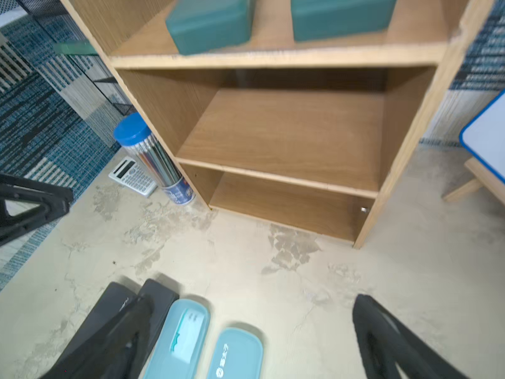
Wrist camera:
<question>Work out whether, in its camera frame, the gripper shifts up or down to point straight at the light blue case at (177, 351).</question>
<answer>down</answer>
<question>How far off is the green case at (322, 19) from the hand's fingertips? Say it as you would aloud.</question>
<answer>eighteen centimetres</answer>
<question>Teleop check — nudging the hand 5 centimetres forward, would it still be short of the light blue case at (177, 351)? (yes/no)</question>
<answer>yes</answer>
